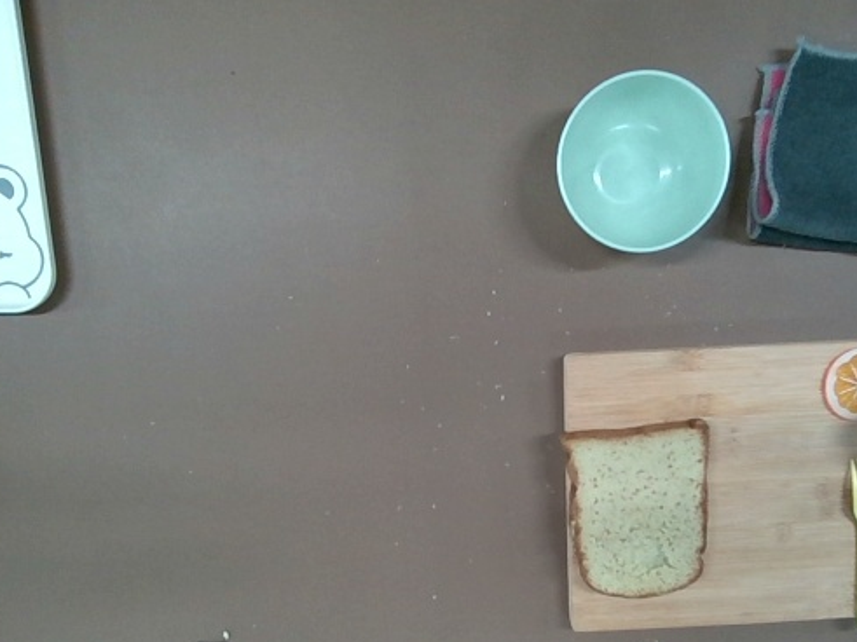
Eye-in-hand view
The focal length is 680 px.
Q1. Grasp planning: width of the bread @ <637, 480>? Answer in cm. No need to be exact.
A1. 11 cm

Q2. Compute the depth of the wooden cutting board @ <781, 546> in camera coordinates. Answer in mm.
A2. 559 mm

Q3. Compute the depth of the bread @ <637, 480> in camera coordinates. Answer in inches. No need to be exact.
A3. 21 in

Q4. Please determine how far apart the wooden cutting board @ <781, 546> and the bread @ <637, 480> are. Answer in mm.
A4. 143 mm

